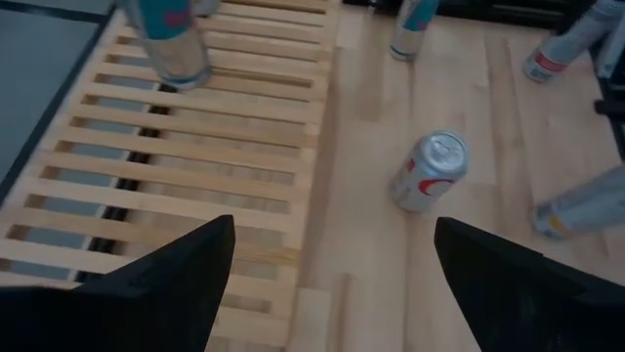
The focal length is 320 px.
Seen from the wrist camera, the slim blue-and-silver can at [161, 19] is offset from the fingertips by 12.9 centimetres left.
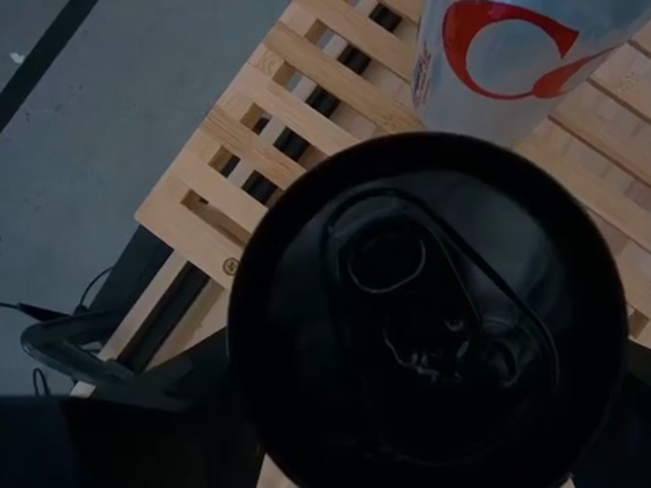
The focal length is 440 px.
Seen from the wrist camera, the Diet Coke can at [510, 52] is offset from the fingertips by 2.6 centimetres right.
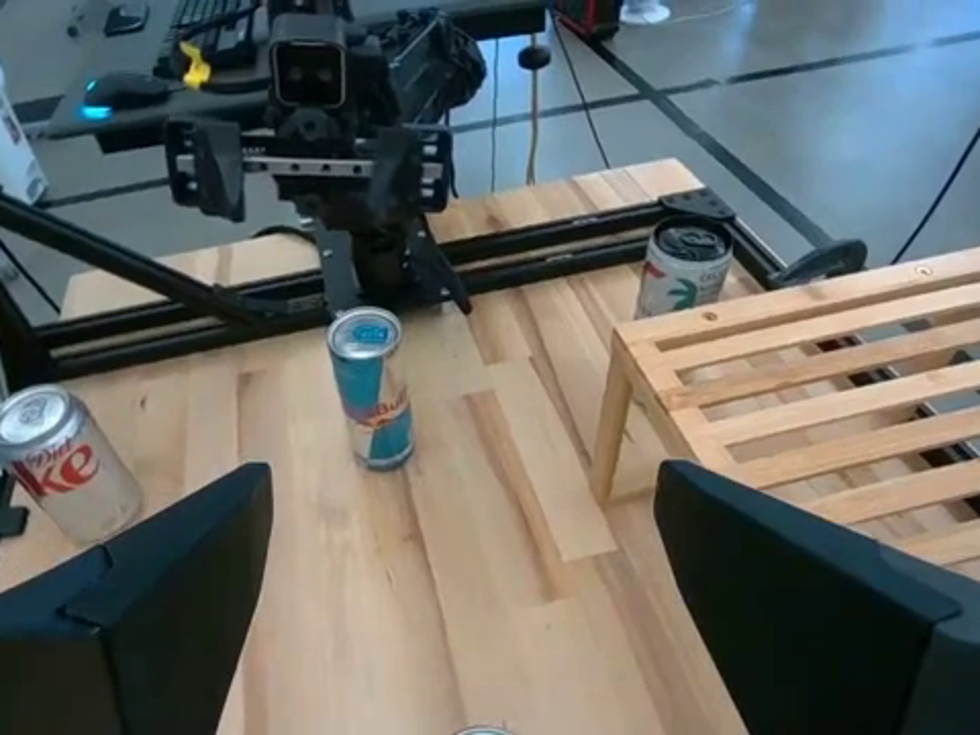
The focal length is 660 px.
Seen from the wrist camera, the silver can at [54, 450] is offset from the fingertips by 25.5 centimetres left.
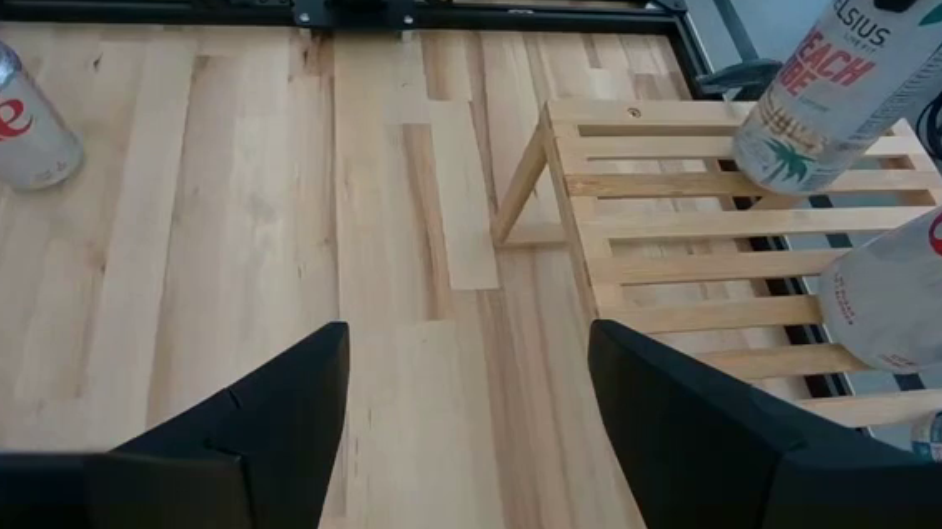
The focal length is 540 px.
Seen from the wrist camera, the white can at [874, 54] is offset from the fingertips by 18.1 centimetres right.
